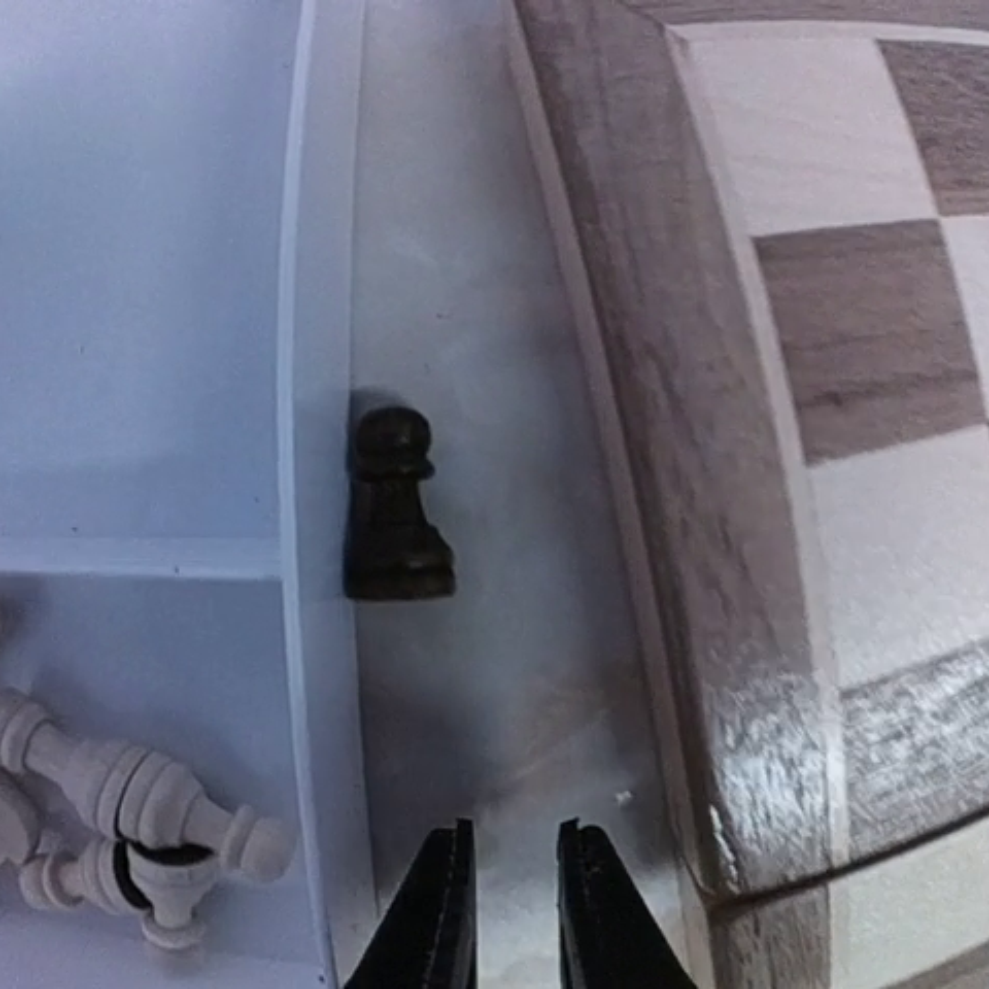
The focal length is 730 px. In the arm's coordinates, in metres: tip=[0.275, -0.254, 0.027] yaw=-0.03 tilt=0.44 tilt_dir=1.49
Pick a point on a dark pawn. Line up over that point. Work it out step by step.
Dark pawn: pixel (396, 555)
Going straight down, the gripper lands at: (512, 801)
Error right in the picture ≈ -0.016 m
Error up in the picture ≈ 0.042 m
Picture right, in the arm's axes = (cos(yaw), sin(yaw)) = (cos(-0.03), sin(-0.03)) = (1.000, -0.030)
Picture up, in the arm's axes = (-sin(yaw), cos(yaw)) = (0.030, 1.000)
Move = error right × picture right + error up × picture up = -0.016 × (1.000, -0.030) + 0.042 × (0.030, 1.000) = (-0.015, 0.042) m
Goal = tip + move = (0.275, -0.254) + (-0.015, 0.042) = (0.260, -0.212) m
Distance to move = √((-0.015)² + 0.042²) = 0.045 m
Lined up to begin with (within 0.02 m)? 0.045 ≥ 0.02, so no
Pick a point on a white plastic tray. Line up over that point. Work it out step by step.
White plastic tray: pixel (99, 351)
Going straight down, the gripper lands at: (512, 801)
Error right in the picture ≈ -0.067 m
Error up in the picture ≈ 0.076 m
Picture right, in the arm's axes = (cos(yaw), sin(yaw)) = (cos(-0.03), sin(-0.03)) = (1.000, -0.030)
Picture up, in the arm's axes = (-sin(yaw), cos(yaw)) = (0.030, 1.000)
Move = error right × picture right + error up × picture up = -0.067 × (1.000, -0.030) + 0.076 × (0.030, 1.000) = (-0.065, 0.078) m
Goal = tip + move = (0.275, -0.254) + (-0.065, 0.078) = (0.210, -0.176) m
Distance to move = √((-0.065)² + 0.078²) = 0.102 m
Lined up to begin with (within 0.02 m)? 0.102 ≥ 0.02, so no
